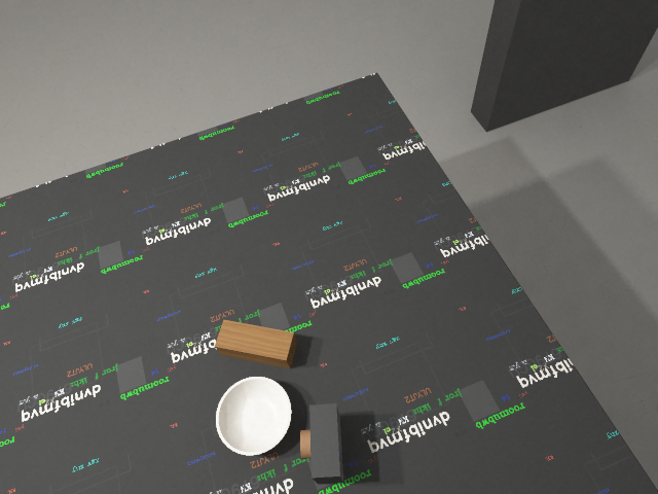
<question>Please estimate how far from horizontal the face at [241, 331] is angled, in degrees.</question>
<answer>0 deg</answer>
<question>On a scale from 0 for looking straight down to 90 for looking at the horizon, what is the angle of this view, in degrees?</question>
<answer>31 deg</answer>
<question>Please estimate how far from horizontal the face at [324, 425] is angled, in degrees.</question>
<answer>0 deg</answer>
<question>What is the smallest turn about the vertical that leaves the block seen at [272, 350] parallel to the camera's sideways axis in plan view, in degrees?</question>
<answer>13 deg</answer>
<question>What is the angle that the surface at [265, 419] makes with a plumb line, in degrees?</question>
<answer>90 deg</answer>
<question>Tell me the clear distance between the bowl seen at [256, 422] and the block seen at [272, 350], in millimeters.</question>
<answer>22mm</answer>
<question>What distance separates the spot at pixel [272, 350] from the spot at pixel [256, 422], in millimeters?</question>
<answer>82mm</answer>
